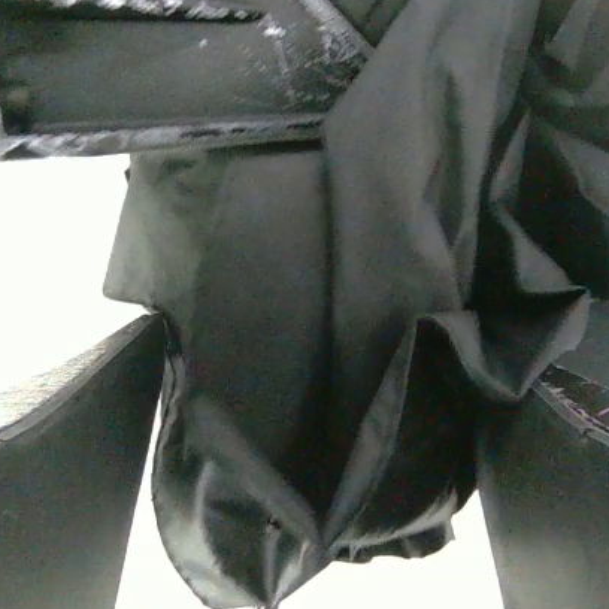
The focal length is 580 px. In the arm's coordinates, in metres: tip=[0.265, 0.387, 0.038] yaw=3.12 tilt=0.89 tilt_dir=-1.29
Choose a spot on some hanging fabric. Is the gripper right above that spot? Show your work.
Hanging fabric: at (396, 244)
Spot straight below the gripper: (306, 330)
Offset right in the image ≈ 0.028 m
Offset up in the image ≈ 0.023 m
Image right, in the arm's axes = (cos(yaw), sin(yaw)) = (cos(3.12), sin(3.12)) = (-1.000, 0.022)
Image up, in the arm's axes = (-sin(yaw), cos(yaw)) = (-0.022, -1.000)
Move = offset right · image right + offset up · image up = 0.028 · (-1.000, 0.022) + 0.023 · (-0.022, -1.000) = (-0.029, -0.022) m
Goal = tip + move = (0.265, 0.387) + (-0.029, -0.022) = (0.236, 0.365) m
Distance to move = √((-0.029)² + (-0.022)²) = 0.036 m
Lined up (within 0.02 m)? 0.036 ≥ 0.02, so no
